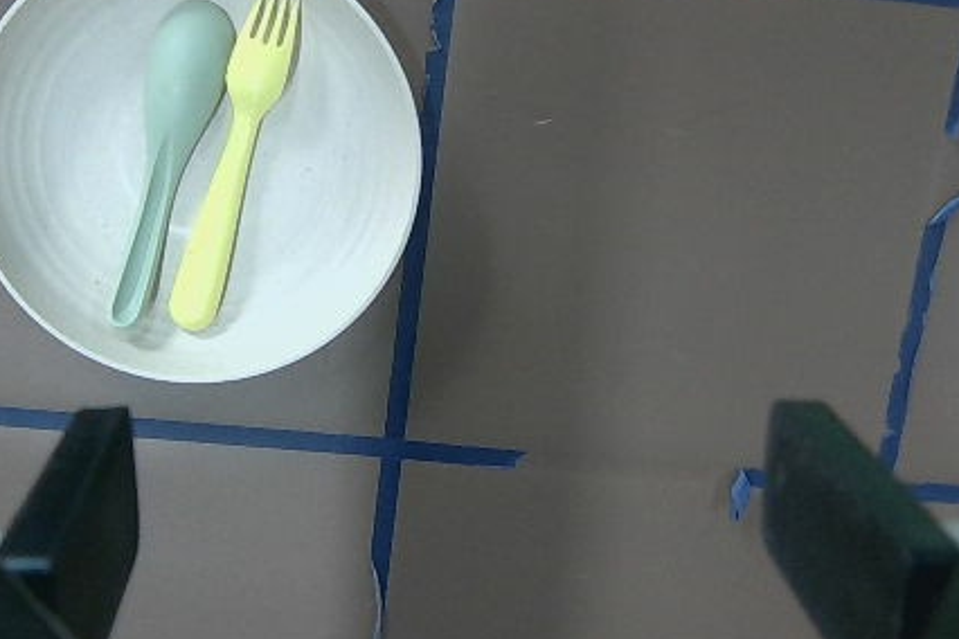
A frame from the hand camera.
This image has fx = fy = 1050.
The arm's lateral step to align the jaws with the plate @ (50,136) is 15.9 centimetres left.
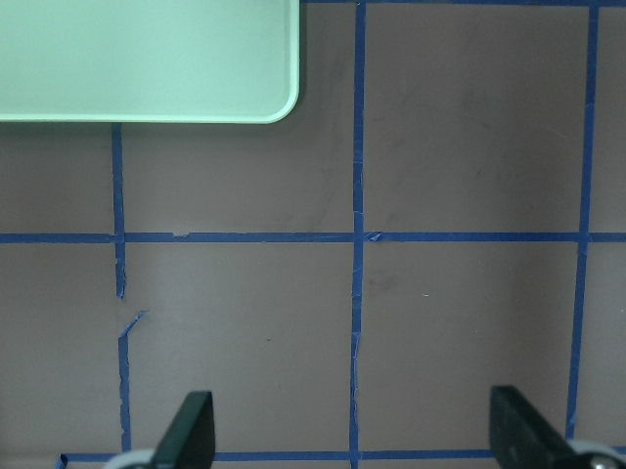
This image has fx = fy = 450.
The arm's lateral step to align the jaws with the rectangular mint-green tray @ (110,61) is 21.2 centimetres left.
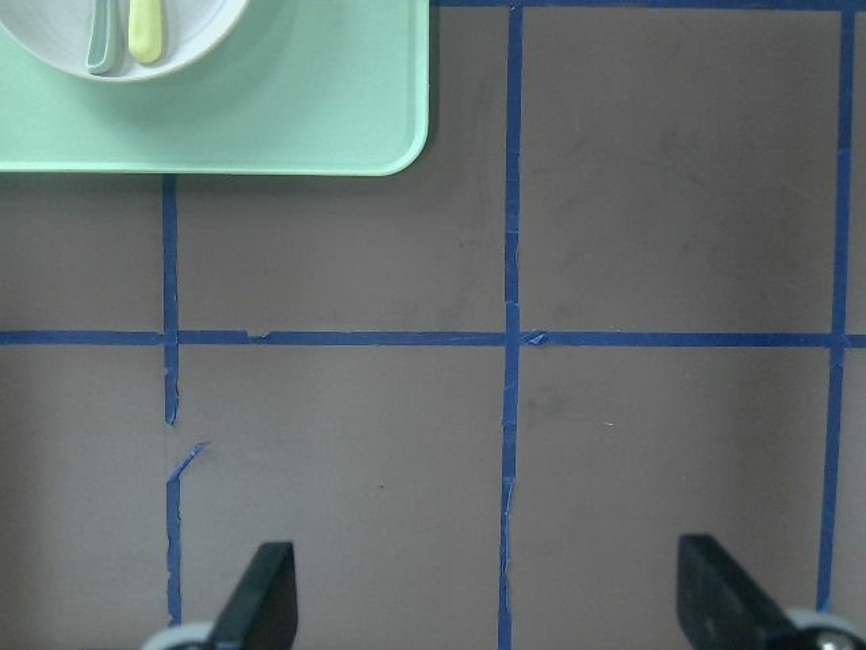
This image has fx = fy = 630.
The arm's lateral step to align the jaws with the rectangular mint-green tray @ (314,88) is 9.8 centimetres left.
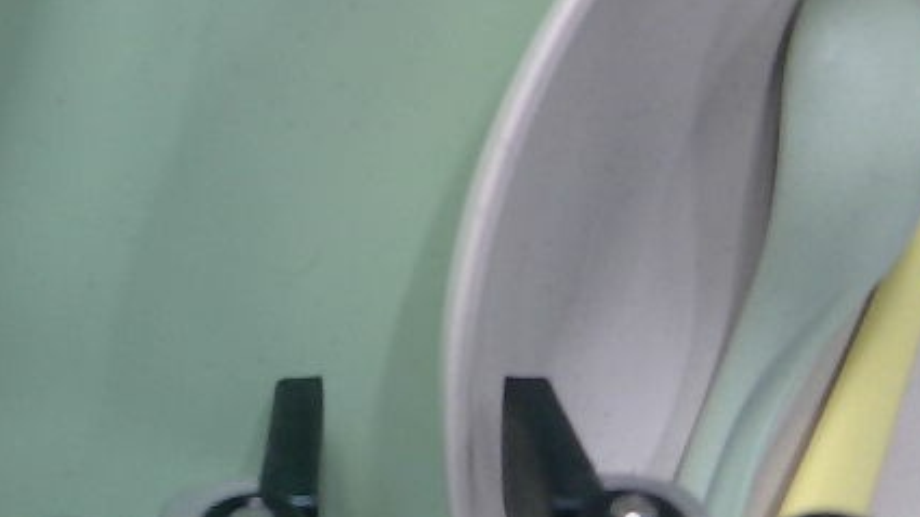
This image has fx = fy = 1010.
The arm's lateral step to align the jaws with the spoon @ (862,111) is 7.4 centimetres right.
